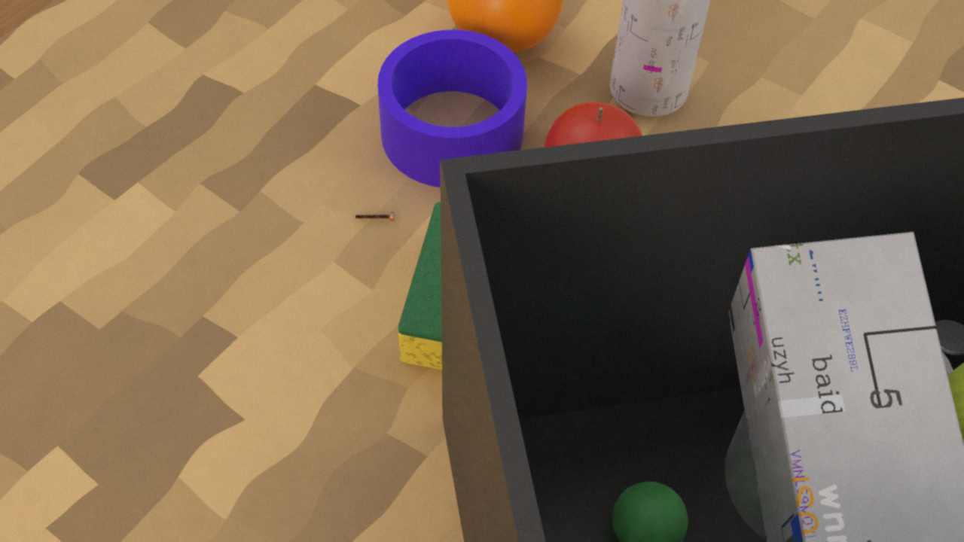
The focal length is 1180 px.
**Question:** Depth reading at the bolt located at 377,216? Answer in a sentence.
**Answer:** The depth at the bolt located at 377,216 is 72.9 cm.

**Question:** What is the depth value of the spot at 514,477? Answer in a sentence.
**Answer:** The spot at 514,477 lies at roughly 39.4 cm from the camera.

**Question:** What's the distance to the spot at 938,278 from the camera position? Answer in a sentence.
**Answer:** Looking through the camera, the spot at 938,278 is about 60.5 cm away.

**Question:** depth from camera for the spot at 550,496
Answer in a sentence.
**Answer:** The photo places the spot at 550,496 at a depth of 62.5 cm.

